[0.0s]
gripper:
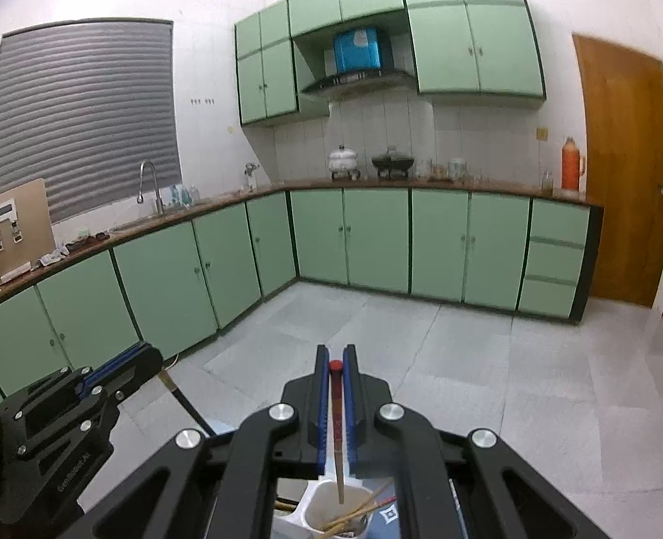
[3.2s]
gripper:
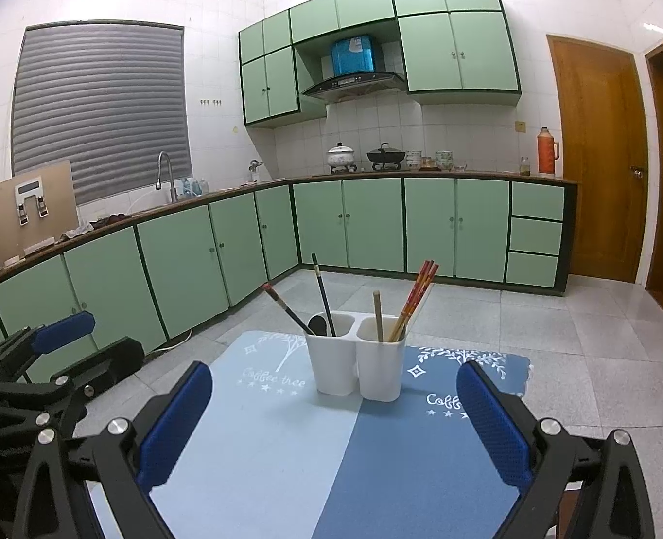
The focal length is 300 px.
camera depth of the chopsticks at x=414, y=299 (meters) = 0.42
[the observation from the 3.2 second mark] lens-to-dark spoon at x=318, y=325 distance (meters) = 0.47
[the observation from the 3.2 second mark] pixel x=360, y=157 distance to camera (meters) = 2.52
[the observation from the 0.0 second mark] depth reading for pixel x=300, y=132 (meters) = 2.51
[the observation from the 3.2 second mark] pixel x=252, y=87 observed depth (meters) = 2.29
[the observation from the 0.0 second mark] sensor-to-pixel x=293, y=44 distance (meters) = 1.79
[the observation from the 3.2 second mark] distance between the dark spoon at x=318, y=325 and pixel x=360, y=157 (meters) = 2.34
